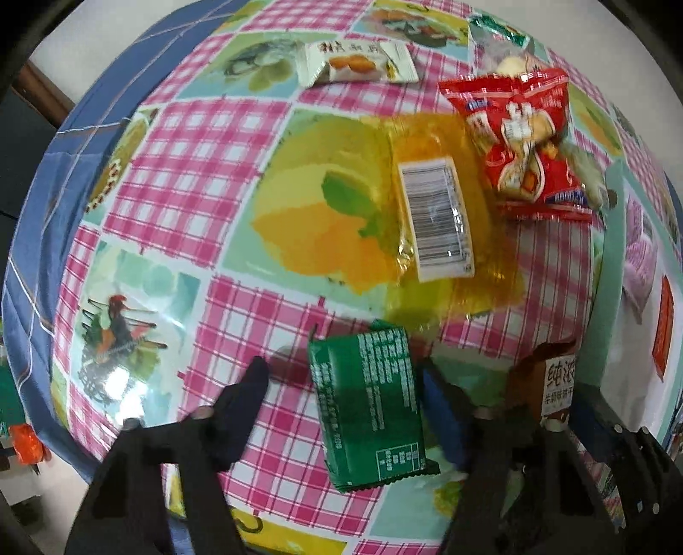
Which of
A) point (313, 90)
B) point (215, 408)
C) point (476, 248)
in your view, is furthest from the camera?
point (313, 90)

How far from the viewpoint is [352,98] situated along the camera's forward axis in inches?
5.73

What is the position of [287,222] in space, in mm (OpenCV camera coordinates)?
(-28, -38, 135)

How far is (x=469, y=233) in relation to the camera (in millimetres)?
99

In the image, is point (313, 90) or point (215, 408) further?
point (313, 90)

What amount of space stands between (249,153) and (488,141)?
0.14 metres

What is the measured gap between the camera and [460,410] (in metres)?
0.08

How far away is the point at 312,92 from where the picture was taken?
0.479 ft

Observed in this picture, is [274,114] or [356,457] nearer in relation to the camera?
[356,457]

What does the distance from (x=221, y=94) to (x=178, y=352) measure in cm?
19.3

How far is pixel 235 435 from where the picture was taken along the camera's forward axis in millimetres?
76

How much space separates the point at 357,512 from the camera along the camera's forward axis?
0.11m

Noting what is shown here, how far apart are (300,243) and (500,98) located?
0.13 meters

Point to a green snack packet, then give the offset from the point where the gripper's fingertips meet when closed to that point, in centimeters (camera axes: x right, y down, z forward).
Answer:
[367,406], offset (1.1, 1.0, -3.2)

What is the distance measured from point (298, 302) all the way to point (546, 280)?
0.15 meters

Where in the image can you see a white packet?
(354, 64)

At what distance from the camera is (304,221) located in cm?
13.5

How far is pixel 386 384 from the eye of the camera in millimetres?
100

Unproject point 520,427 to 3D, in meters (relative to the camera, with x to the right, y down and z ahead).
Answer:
(0.063, 0.047, 0.067)
